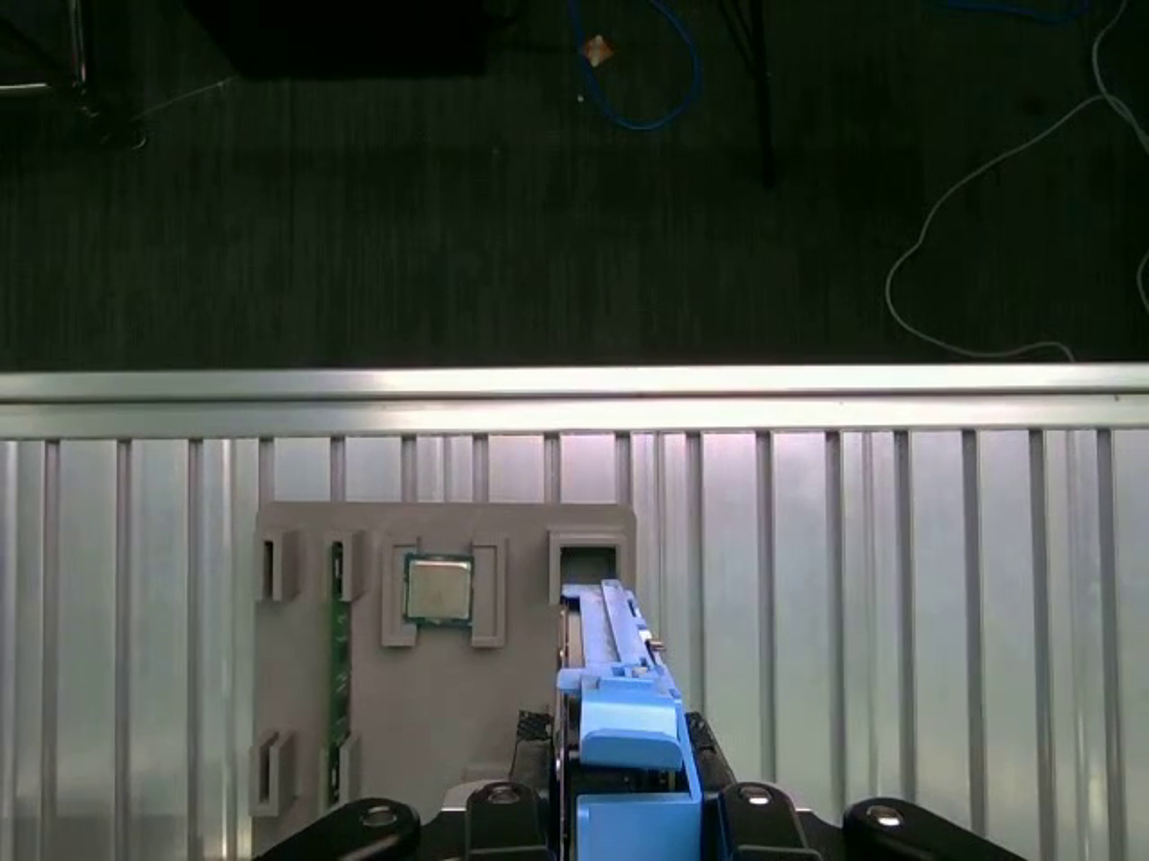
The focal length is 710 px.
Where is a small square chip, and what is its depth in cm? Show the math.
Position in the image: (437, 600)
Edges: (436, 622), (439, 554)
Size in pixels = √((439 − 436)² + (622 − 554)²) = 68 px
True size ≈ 3.6 cm
Distance from the camera = focal length × true size ÷ size in pixels = 710 × 3.6 ÷ 68 = 37.6 cm
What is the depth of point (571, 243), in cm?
123.1
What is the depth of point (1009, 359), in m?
1.256
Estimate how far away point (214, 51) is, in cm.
122.4
